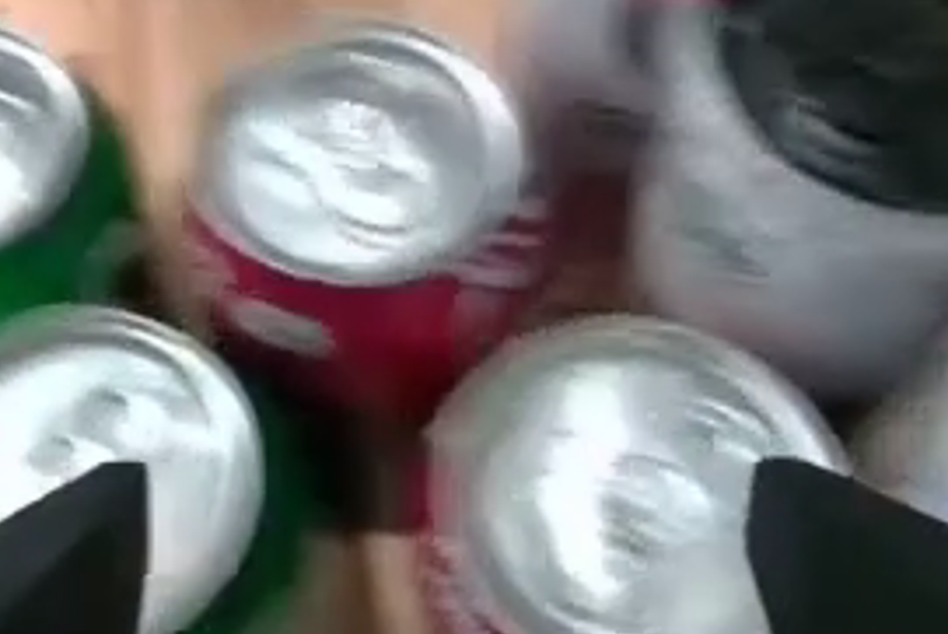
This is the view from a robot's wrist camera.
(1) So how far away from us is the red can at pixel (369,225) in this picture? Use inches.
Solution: Estimated at 7.1 inches.
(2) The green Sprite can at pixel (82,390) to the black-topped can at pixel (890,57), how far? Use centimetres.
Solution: The distance is about 12.3 centimetres.
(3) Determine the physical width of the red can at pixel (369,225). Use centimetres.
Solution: It's about 6.0 centimetres across.
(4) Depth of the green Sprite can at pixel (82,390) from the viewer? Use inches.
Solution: Depth: 6.7 inches.
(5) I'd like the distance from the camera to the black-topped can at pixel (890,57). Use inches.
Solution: It's 6.0 inches away.
